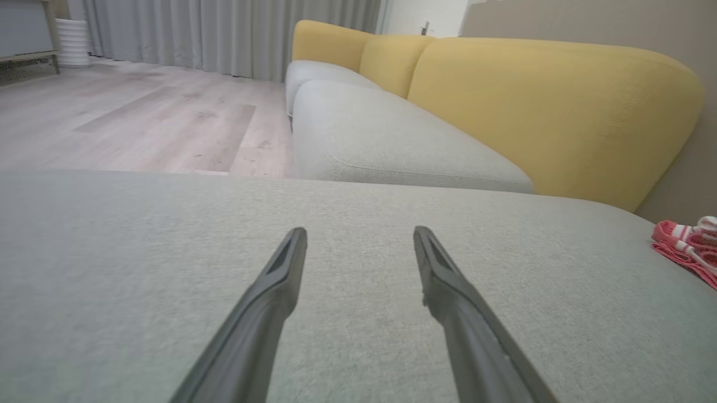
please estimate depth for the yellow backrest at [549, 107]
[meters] Maybe 0.711 m.
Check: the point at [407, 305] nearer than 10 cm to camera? no
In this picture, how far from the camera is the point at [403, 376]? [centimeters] Roughly 14.8 cm.
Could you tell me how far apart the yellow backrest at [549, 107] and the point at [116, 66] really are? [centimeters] About 342.4 cm.
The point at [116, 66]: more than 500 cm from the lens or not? no
